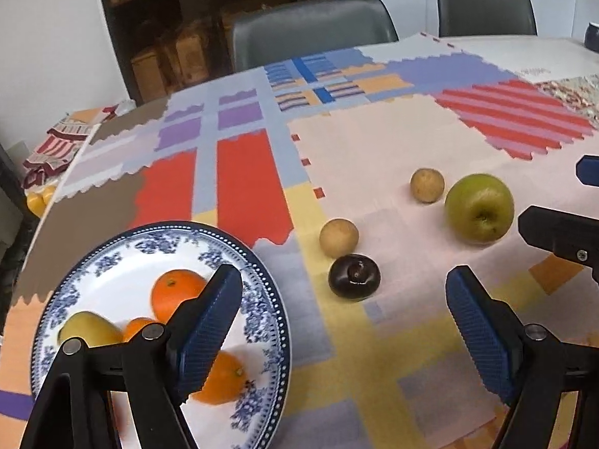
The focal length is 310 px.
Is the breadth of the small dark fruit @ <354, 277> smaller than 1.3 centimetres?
No
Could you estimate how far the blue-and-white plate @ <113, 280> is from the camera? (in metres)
About 0.193 metres from the camera.
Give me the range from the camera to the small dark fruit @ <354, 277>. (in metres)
Close to 0.171 metres.
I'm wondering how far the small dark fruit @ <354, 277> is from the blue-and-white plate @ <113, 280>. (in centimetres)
About 19.2 centimetres, straight-line.
